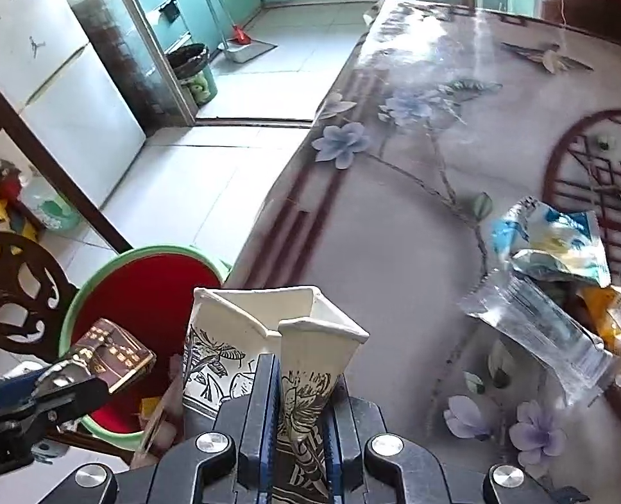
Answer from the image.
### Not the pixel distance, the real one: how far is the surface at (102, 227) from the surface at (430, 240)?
about 20.0 inches

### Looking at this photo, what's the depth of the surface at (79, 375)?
about 7.4 inches

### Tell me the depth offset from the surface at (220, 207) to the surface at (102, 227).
about -33.7 inches

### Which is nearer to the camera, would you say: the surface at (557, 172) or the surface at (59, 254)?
the surface at (557, 172)

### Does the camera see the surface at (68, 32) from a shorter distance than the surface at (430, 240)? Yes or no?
no

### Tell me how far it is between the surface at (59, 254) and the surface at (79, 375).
about 65.2 inches

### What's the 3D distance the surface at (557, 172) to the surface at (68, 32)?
about 66.5 inches

